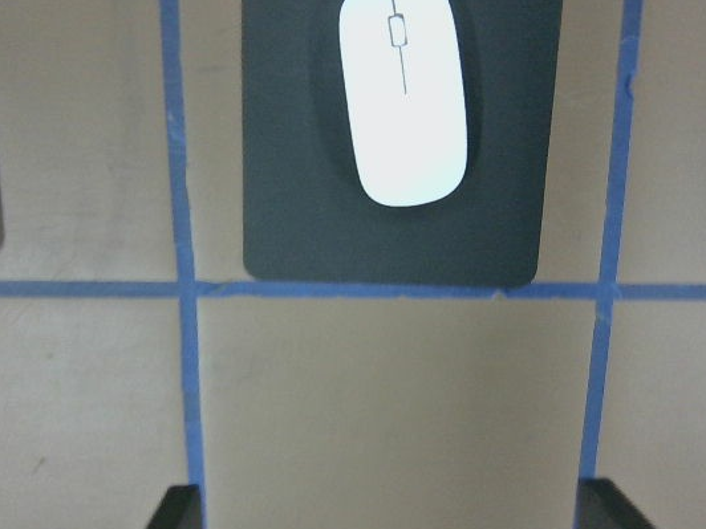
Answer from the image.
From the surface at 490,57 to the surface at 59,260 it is 10.3in.
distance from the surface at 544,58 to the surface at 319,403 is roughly 9.1in
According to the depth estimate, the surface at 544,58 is 12.8in from the camera.
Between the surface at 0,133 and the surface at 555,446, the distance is 14.4in.
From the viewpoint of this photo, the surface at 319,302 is 13.9in away.
